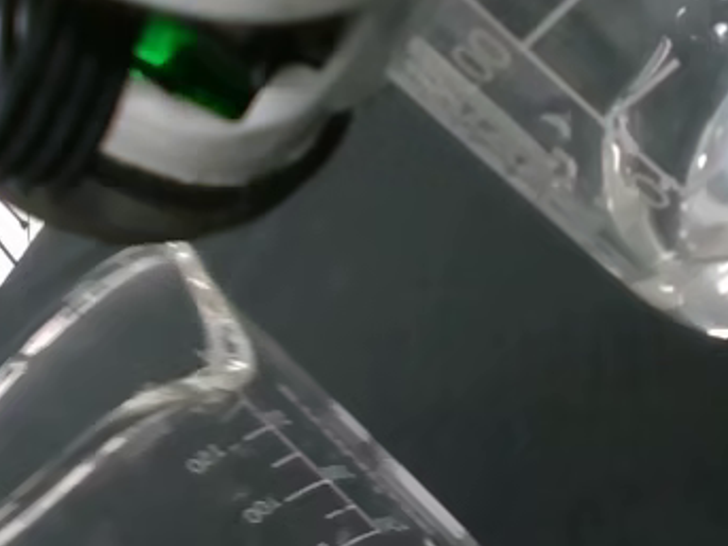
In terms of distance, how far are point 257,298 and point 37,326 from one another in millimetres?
186

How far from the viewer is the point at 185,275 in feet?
0.735

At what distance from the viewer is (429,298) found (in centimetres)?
36.0

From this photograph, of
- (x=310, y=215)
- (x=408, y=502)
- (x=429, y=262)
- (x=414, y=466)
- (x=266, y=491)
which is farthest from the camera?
(x=310, y=215)

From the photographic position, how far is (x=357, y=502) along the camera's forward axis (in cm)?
21.5

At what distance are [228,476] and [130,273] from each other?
0.054 metres

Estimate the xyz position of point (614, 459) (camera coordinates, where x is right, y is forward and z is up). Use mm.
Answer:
(51, 260, -38)

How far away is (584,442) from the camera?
270 millimetres

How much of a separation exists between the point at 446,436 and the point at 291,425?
106mm

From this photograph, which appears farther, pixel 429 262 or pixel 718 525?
pixel 429 262

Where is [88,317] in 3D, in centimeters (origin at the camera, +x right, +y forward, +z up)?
(-5.1, 24.2, -0.8)

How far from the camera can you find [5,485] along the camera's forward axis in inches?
9.27

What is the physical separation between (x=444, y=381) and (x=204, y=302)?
0.426ft

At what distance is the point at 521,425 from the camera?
0.289 metres

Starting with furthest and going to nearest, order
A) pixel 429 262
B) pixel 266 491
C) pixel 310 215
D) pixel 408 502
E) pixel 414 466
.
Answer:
pixel 310 215
pixel 429 262
pixel 414 466
pixel 408 502
pixel 266 491

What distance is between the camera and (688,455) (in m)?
0.246

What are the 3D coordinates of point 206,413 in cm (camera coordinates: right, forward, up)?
(-2.3, 19.3, -2.1)

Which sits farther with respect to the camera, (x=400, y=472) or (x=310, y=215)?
(x=310, y=215)

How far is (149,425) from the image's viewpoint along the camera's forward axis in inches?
7.53

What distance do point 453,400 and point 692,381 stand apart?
71 mm

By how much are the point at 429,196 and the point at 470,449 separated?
13.1cm

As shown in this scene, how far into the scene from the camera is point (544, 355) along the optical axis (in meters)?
0.303
